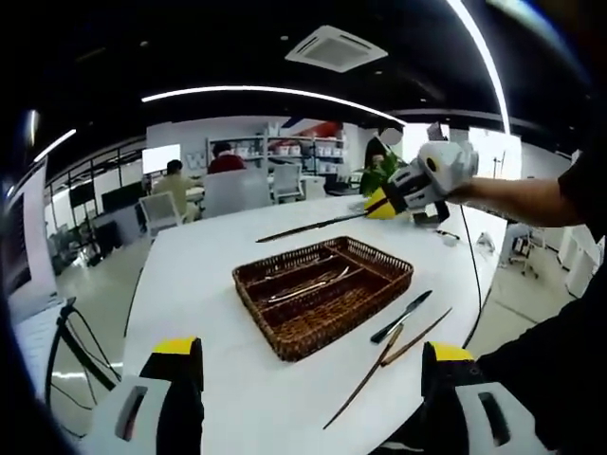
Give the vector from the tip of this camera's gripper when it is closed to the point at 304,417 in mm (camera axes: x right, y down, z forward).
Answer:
(-10, 167, 60)

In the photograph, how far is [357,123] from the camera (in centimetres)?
468.9

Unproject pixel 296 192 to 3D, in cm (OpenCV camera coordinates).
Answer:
(-27.3, -78.3, 288.4)

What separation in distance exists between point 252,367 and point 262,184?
46.66 inches

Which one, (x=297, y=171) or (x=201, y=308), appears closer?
(x=201, y=308)

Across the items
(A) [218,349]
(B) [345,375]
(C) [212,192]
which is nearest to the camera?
(B) [345,375]

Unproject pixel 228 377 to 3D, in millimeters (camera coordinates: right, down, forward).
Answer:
(-130, 197, 232)

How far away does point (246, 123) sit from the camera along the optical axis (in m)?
3.786

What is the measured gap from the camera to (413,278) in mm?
477

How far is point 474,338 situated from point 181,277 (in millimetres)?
726

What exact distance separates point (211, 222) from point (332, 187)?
5.030 feet

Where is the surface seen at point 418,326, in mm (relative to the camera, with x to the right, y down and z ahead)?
(198, 154, 323)

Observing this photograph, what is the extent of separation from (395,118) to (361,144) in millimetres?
1278

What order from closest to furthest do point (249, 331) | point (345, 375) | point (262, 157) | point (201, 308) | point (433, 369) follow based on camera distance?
point (433, 369)
point (345, 375)
point (249, 331)
point (201, 308)
point (262, 157)

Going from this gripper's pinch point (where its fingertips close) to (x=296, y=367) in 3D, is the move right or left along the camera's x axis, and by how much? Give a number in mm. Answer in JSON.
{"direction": "left", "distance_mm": 25}

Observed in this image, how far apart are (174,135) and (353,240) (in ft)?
15.203

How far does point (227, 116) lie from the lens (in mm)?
3395

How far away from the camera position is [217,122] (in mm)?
3470

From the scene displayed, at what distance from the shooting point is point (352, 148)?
4975 millimetres

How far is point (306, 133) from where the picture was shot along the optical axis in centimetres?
430.2

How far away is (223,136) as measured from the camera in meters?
3.666

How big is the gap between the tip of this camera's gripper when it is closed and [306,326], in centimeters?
23.4

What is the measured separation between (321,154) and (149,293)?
495.6 cm

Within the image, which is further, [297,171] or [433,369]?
[297,171]

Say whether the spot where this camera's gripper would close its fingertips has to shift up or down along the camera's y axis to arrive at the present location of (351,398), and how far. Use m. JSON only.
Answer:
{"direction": "down", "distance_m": 0.155}

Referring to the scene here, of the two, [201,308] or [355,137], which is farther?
[355,137]

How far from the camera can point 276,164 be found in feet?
13.715
